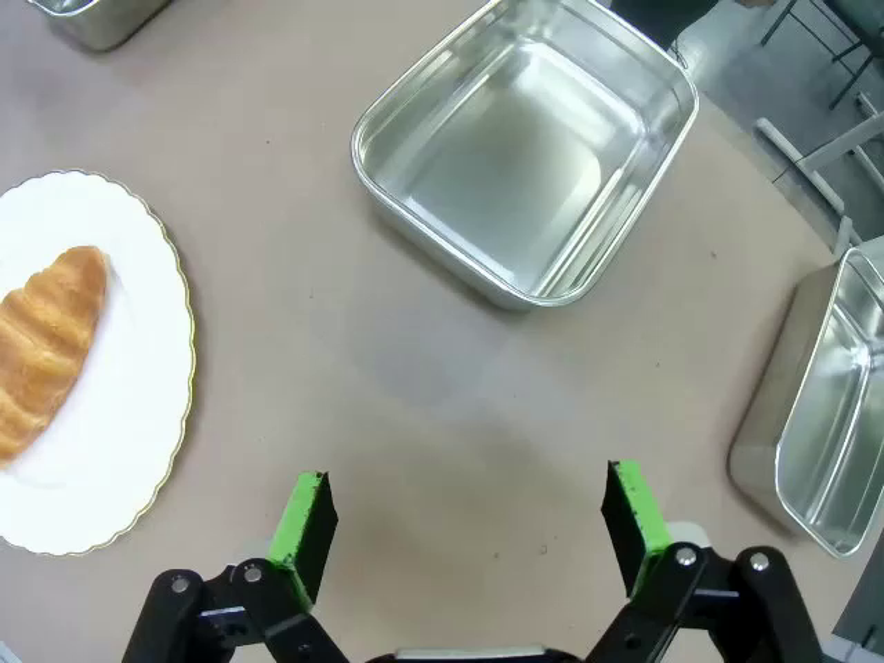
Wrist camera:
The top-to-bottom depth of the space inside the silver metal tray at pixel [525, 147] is 5.4 centimeters.
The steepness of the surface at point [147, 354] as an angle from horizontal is 10°.
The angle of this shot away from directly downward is 11°.
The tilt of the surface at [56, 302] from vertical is 71°.
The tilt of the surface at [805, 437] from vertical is 89°.
